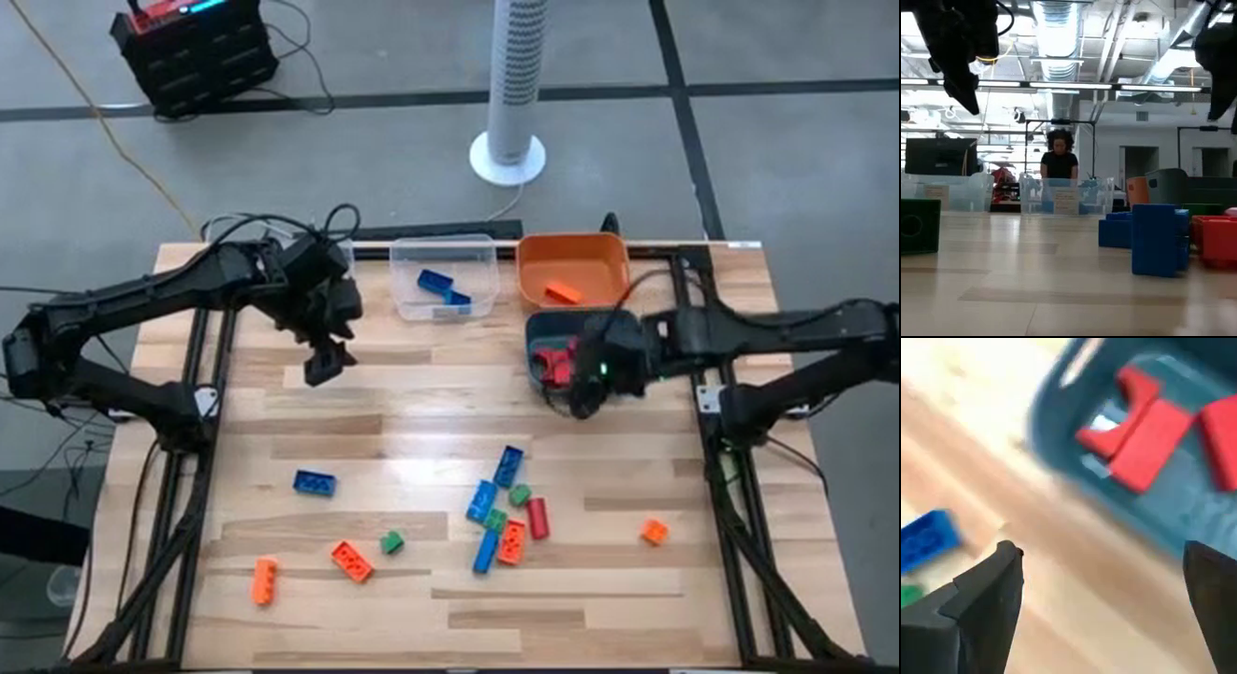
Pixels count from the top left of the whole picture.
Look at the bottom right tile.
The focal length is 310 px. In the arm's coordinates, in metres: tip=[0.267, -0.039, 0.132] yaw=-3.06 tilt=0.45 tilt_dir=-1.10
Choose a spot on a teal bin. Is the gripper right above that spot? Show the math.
Teal bin: pixel (1077, 388)
Going straight down, the gripper lands at: (1118, 538)
Offset right in the image ≈ -0.025 m
Offset up in the image ≈ 0.101 m
Image right, in the arm's axes = (cos(yaw), sin(yaw)) = (cos(-3.06), sin(-3.06)) = (-0.997, -0.082)
Image up, in the arm's axes = (-sin(yaw), cos(yaw)) = (0.082, -0.997)
Move = offset right × image right + offset up × image up = -0.025 × (-0.997, -0.082) + 0.101 × (0.082, -0.997) = (0.033, -0.099) m
Goal = tip + move = (0.267, -0.039) + (0.033, -0.099) = (0.300, -0.138) m
Length of the move = √(0.033² + (-0.099)²) = 0.104 m
Lined up (within 0.02 m)? 0.104 ≥ 0.02, so no
